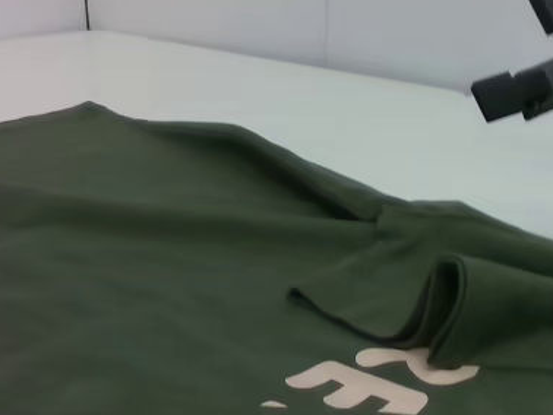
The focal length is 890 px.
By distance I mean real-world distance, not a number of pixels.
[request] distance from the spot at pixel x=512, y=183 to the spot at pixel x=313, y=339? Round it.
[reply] 29 centimeters.
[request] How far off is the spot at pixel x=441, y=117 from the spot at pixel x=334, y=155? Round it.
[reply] 18 centimeters.
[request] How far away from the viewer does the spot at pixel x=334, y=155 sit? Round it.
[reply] 70 centimeters.
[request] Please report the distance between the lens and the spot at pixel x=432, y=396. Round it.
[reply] 35 centimeters.
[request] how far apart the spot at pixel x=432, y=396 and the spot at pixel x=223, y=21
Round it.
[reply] 88 centimeters.
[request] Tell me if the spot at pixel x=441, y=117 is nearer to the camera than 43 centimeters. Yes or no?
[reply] No.
